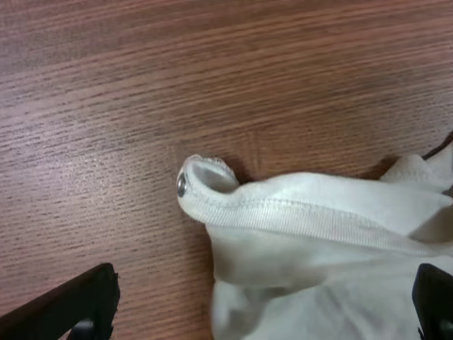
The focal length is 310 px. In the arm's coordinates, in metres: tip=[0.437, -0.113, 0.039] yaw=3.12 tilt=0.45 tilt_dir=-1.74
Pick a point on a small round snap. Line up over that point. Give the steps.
Small round snap: at (183, 183)
Going straight down, the gripper lands at: (259, 244)
Error right in the image ~ -0.034 m
Error up in the image ~ 0.027 m
Image right, in the arm's axes = (cos(yaw), sin(yaw)) = (cos(3.12), sin(3.12)) = (-1.000, 0.022)
Image up, in the arm's axes = (-sin(yaw), cos(yaw)) = (-0.022, -1.000)
Move = error right * image right + error up * image up = -0.034 * (-1.000, 0.022) + 0.027 * (-0.022, -1.000) = (0.033, -0.028) m
New position = tip + move = (0.437, -0.113) + (0.033, -0.028) = (0.470, -0.141) m
Distance to move = sqrt(0.033**2 + (-0.028)**2) = 0.043 m
Lined up before moving (within 0.02 m)? 0.043 >= 0.02, so no
